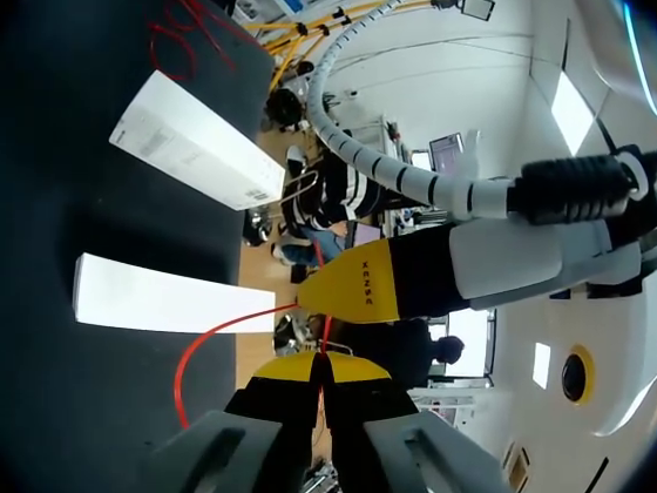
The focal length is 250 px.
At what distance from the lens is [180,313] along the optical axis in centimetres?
22.2

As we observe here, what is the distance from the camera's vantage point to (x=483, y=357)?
1.534m

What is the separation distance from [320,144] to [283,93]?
40.16 inches

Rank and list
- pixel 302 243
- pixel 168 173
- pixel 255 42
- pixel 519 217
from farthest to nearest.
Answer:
pixel 302 243, pixel 255 42, pixel 168 173, pixel 519 217

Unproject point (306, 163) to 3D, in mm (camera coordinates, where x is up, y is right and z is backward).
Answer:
(771, -200, -2215)

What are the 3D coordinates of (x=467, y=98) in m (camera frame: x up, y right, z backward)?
(1.824, 1.734, -2.295)

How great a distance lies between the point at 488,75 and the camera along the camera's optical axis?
1.870 m

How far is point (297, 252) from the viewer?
1670 millimetres

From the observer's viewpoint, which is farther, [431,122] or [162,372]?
[431,122]

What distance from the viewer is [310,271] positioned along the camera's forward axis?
83.60 inches

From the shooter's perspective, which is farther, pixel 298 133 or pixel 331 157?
pixel 298 133

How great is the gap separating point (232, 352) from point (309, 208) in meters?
0.791

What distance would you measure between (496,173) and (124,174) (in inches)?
202.26

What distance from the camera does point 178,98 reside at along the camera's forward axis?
0.718 ft

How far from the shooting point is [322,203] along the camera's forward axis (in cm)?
108.2

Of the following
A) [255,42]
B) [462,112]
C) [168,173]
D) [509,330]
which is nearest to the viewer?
[168,173]

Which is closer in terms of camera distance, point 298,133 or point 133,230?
point 133,230

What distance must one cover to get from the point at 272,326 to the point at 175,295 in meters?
0.168

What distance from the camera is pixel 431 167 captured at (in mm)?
2266

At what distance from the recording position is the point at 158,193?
0.301 meters

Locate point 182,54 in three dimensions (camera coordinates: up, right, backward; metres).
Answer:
(0.370, -0.278, -0.303)

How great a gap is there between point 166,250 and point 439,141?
2555mm

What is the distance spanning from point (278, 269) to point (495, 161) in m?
4.074
